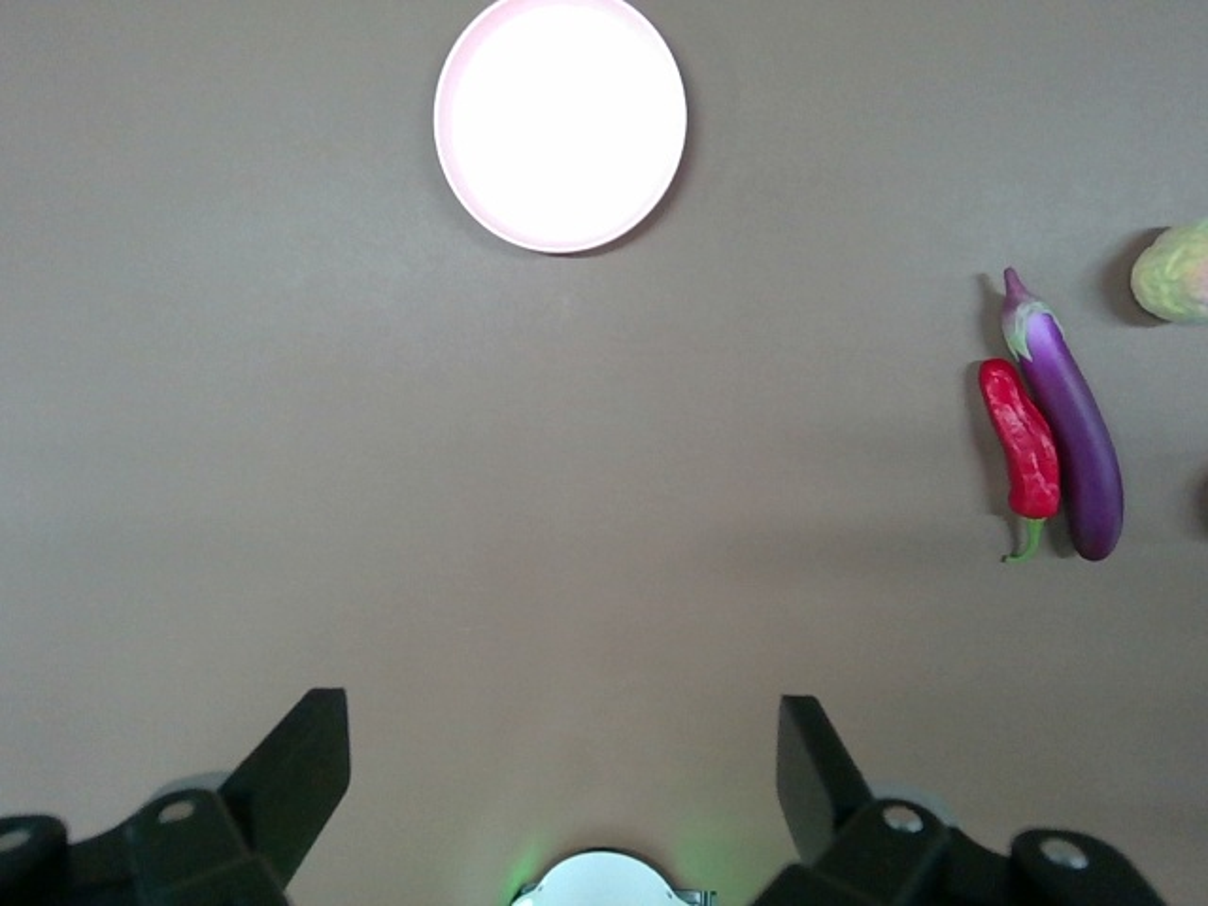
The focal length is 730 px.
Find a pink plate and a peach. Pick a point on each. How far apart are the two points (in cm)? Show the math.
Pink plate: at (561, 123), depth ≈ 58.3 cm
Peach: at (1174, 270), depth ≈ 53.1 cm
Offset across the image ≈ 47.1 cm
Depth offset = 58.3 - 53.1 = 5.2 cm
Total distance = √(offset across the image² + depth offset²) = √(47.1² + 5.2²) = 47.4 cm
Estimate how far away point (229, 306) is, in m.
0.64
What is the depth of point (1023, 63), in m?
0.56
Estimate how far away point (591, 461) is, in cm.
64.1
